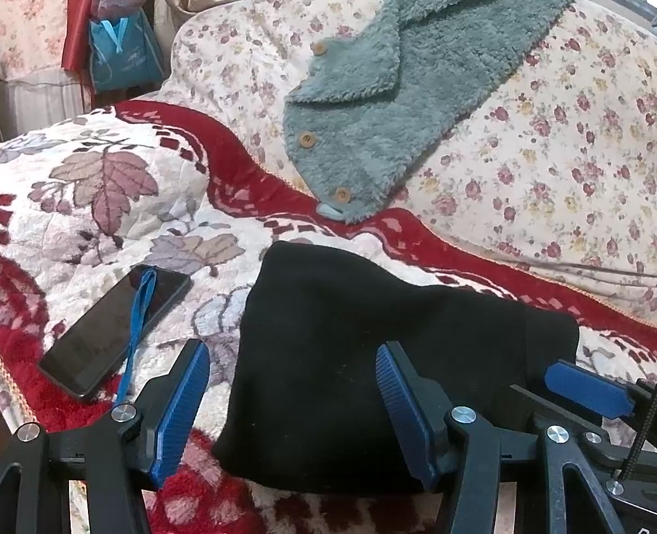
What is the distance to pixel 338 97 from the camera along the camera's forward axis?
20.54 inches

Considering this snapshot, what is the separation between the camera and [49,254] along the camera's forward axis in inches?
11.50

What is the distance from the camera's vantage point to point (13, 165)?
31.4 centimetres

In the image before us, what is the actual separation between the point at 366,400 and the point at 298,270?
0.088 meters

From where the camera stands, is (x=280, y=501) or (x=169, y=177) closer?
(x=280, y=501)

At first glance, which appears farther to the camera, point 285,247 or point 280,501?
point 285,247

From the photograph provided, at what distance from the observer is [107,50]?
63.8 centimetres

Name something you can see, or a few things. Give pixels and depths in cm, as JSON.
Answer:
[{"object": "red-and-white leaf blanket", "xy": [84, 214], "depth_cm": 33.2}]

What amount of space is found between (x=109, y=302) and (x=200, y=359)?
0.767ft

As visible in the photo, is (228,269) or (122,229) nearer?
(228,269)

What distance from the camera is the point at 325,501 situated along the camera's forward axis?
17.0 centimetres

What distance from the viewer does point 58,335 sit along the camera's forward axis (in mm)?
242

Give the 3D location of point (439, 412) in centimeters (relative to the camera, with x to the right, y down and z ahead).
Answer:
(3.0, 3.8, 8.2)

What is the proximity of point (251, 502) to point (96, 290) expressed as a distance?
0.272 metres

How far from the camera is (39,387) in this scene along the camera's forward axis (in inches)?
7.88

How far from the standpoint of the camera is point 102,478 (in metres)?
0.048

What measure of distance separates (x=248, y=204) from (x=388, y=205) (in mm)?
225

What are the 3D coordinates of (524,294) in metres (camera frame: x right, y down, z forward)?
(0.260, 0.036, 0.400)
